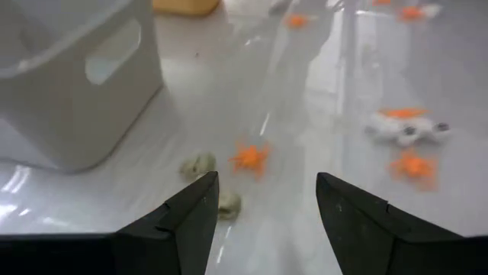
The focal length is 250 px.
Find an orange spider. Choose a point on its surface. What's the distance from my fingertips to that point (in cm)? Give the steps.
Where the fingertips would meet: at (269, 183), depth ~ 11.0 cm
Orange spider: at (249, 159), depth ~ 17.3 cm
Forward = object depth - fingertip depth = 17.3 - 11.0 = 6.3 cm
Right of the fingertips ~ -0.8 cm
Down from the fingertips ~ -0.5 cm
Distance = sqrt(forward**2 + right**2 + down**2) = sqrt(6.3**2 + (-0.8)**2 + (-0.5)**2) = 6.4 cm
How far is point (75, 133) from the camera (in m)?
0.144
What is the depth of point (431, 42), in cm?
28.0
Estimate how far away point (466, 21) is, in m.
0.315
